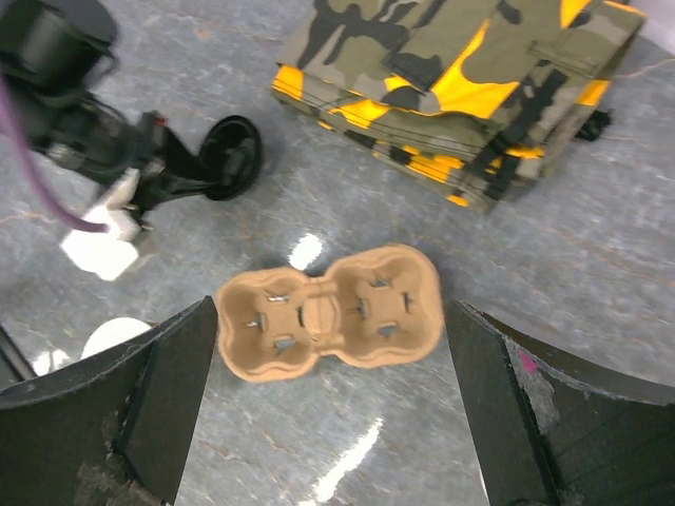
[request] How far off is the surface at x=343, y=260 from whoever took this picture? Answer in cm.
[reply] Its depth is about 37.8 cm.
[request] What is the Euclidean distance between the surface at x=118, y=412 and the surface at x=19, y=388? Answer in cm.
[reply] I get 1.8 cm.
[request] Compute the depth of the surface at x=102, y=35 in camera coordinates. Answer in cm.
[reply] It's 26.7 cm away.
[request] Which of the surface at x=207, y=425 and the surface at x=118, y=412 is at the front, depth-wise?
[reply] The surface at x=118, y=412, I think.
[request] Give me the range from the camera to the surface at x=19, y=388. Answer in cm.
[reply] About 7.6 cm.
